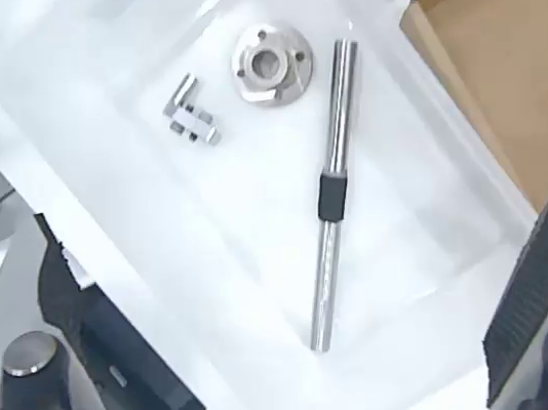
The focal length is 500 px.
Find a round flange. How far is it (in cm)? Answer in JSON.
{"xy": [271, 57], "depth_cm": 34.2}
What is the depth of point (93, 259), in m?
0.40
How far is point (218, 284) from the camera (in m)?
0.38
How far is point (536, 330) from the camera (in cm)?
8.4
